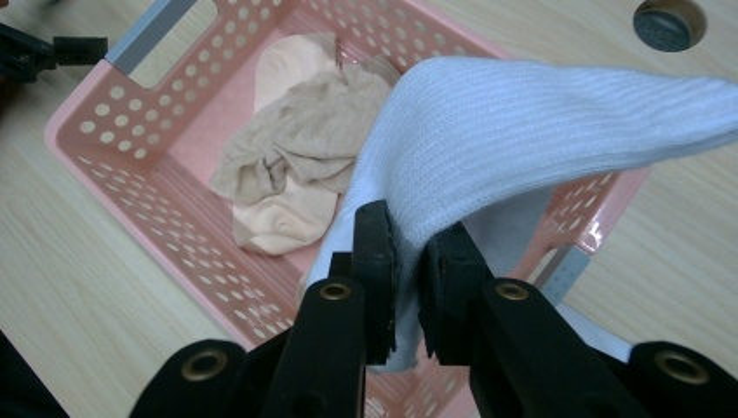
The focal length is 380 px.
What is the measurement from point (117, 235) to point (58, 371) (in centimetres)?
11.0

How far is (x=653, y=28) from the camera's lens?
0.290 meters

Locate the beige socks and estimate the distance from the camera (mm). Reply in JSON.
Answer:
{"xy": [296, 148], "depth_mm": 274}

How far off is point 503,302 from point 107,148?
0.299m

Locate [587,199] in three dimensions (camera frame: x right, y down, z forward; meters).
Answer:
(0.119, -0.005, 0.204)

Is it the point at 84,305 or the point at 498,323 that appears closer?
the point at 498,323

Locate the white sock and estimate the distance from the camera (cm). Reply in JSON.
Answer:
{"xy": [512, 148], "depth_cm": 8.2}

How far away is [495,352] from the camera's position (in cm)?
6.2

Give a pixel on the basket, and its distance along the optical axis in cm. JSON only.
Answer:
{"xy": [131, 157], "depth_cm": 28.9}

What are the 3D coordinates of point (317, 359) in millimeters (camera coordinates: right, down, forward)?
(-7, 22, 54)

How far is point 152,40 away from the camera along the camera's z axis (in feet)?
0.832

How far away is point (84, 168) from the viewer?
0.770 feet

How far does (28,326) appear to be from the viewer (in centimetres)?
30.1

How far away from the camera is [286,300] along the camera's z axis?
272mm

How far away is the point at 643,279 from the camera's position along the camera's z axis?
0.814 feet

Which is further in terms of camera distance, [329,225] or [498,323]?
[329,225]

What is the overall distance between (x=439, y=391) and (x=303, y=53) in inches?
10.43

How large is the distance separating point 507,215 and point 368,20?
0.207 m

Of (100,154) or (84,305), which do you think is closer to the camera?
(100,154)

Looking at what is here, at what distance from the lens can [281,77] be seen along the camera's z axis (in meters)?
0.311
